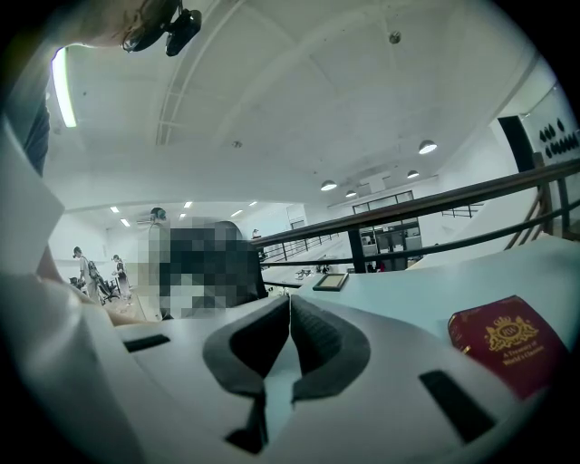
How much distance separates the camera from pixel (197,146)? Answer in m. 2.239m
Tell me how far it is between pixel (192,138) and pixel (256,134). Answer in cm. 132.6cm
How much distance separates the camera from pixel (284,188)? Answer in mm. 3858mm
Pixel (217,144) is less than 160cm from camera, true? No
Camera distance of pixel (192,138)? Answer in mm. 2094mm
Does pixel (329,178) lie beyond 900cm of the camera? No
